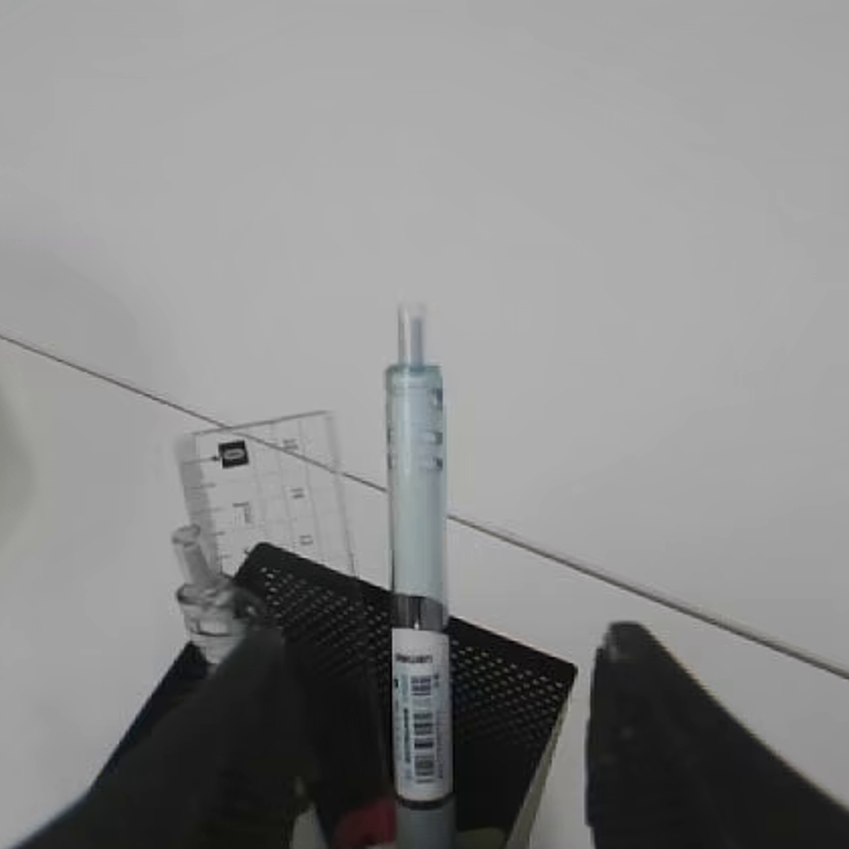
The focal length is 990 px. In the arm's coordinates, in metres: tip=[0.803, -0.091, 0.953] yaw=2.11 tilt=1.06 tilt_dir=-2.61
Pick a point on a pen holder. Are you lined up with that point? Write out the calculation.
Pen holder: pixel (512, 688)
Going straight down, the gripper lands at: (422, 840)
Error right in the picture ≈ 0.019 m
Error up in the picture ≈ 0.030 m
Picture right, in the arm's axes = (cos(yaw), sin(yaw)) = (cos(2.11), sin(2.11)) = (-0.513, 0.858)
Picture up, in the arm's axes = (-sin(yaw), cos(yaw)) = (-0.858, -0.513)
Move = error right * picture right + error up * picture up = 0.019 * (-0.513, 0.858) + 0.030 * (-0.858, -0.513) = (-0.035, 0.001) m
Target = tip + move = (0.803, -0.091) + (-0.035, 0.001) = (0.768, -0.090) m
Length of the move = sqrt((-0.035)^2 + 0.001^2) = 0.035 m
Lined up (within 0.02 m)? 0.035 >= 0.02, so no
